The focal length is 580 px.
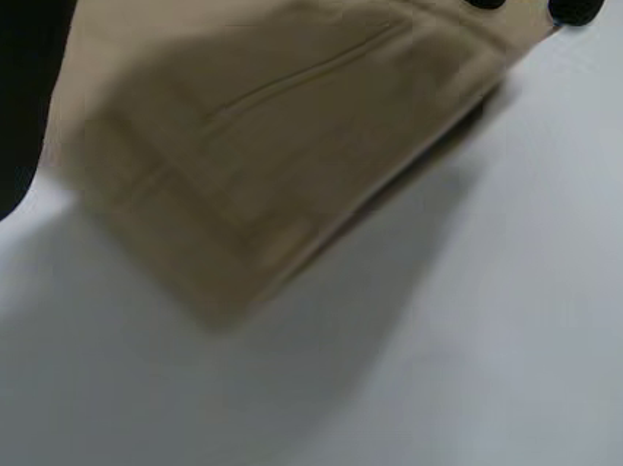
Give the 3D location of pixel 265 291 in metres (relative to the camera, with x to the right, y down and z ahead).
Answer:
(-0.012, 0.015, 0.156)

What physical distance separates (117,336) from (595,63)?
320 millimetres

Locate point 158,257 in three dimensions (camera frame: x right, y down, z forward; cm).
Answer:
(-4.0, 0.6, 15.2)

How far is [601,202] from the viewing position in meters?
0.25

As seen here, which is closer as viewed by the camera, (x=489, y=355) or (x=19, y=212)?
(x=19, y=212)

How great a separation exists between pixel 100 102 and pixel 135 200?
37mm

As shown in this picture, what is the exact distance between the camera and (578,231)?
0.745ft

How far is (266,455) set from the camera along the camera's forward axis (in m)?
0.13

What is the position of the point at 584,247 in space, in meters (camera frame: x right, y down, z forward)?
(0.105, 0.006, 0.223)

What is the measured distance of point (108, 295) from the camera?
141mm

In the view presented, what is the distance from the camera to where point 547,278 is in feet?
0.67

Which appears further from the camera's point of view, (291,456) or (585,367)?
(585,367)

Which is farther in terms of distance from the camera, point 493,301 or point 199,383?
point 493,301

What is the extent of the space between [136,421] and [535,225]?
15.9cm

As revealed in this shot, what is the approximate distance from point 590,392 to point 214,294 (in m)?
0.12

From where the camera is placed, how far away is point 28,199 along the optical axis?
0.485 feet

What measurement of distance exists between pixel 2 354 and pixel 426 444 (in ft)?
0.33

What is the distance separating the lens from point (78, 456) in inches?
4.69

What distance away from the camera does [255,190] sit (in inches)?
6.83

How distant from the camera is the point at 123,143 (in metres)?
0.17

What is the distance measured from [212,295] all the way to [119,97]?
72 millimetres
